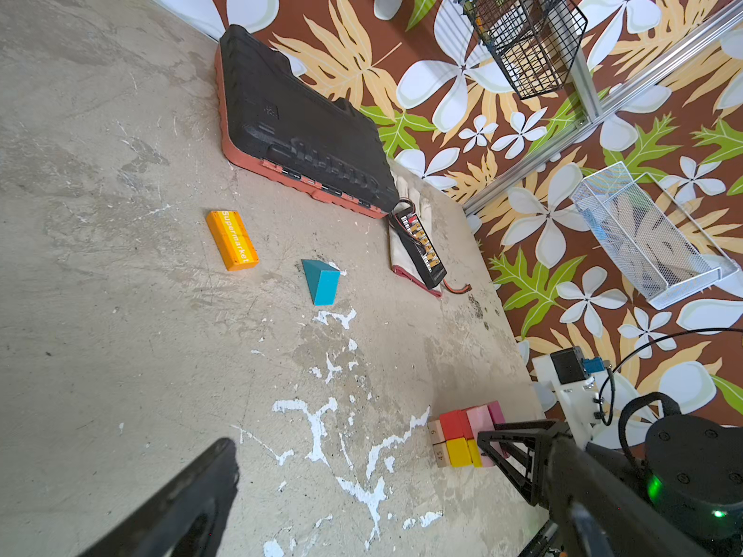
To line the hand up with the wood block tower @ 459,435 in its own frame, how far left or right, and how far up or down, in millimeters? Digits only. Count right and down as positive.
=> [86, 251]
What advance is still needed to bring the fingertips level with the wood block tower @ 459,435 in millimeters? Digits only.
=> 207
